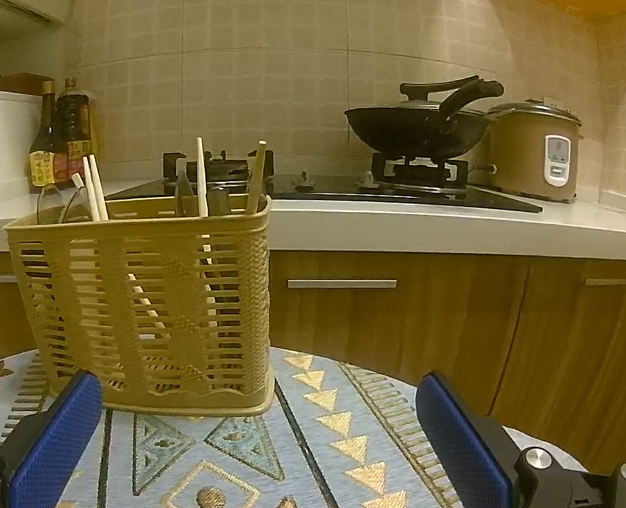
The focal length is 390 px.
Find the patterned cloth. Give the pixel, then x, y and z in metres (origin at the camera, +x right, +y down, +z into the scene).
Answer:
[263,491], at (-0.025, 0.140, 0.197)

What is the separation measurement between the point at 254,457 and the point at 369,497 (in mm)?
79

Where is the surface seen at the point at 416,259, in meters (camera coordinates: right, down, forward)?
(0.140, 0.007, 0.512)

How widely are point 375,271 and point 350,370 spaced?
0.689ft

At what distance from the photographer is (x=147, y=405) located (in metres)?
0.25

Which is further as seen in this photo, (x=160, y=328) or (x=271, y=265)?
(x=271, y=265)

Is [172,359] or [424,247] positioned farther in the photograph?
[424,247]

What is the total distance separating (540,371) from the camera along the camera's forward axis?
0.60 m

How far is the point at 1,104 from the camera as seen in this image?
0.62 m

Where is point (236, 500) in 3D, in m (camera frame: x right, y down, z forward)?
(-0.040, 0.143, 0.188)

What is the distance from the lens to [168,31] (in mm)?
909

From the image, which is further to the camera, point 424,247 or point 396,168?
point 396,168

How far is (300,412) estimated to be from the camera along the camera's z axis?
0.27 m

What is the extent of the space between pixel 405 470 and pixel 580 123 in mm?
1011

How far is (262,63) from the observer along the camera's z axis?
37.90 inches

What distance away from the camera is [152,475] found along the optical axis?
0.649 ft

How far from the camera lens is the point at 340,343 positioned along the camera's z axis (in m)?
0.54

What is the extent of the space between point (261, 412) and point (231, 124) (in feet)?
2.92
